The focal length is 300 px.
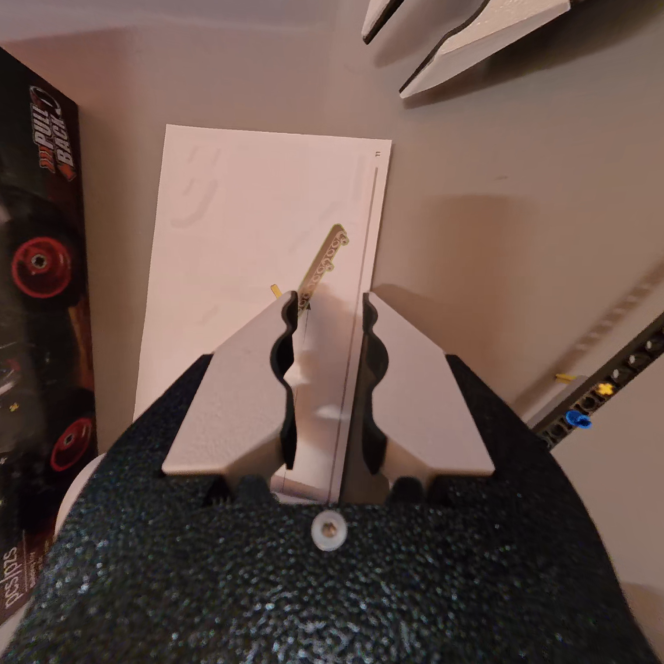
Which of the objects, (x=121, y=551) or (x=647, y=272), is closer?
(x=121, y=551)

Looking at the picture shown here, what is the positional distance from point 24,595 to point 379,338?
0.681ft

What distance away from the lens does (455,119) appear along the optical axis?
0.502 feet

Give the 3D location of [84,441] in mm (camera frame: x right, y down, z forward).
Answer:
(-144, 64, 174)

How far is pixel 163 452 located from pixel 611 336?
7.89 inches

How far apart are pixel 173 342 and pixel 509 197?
0.201m

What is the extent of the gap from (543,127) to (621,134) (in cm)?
3.7

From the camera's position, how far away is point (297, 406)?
0.168 meters

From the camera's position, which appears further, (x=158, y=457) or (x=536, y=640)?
(x=158, y=457)

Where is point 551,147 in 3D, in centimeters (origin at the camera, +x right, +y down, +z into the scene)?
(11.1, -9.4, 14.9)

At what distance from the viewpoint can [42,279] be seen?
0.151 m

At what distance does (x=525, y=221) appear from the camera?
153 millimetres

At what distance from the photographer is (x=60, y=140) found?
16.1 centimetres

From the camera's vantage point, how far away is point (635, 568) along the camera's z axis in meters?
0.156

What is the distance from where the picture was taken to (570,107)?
0.147 m

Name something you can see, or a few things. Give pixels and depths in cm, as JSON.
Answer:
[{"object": "dark lego box", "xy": [24, 279], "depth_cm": 14.3}, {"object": "grey tabletop", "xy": [513, 202], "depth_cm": 15.3}, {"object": "long black lego beam", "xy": [628, 359], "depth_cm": 11.7}, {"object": "small yellow stick", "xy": [563, 376], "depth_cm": 14.9}, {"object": "yellow pin", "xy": [605, 388], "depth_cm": 11.7}, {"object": "white instruction booklet", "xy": [253, 210], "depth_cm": 16.5}]

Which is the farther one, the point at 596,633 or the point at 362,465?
the point at 362,465

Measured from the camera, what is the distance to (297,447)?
169 millimetres
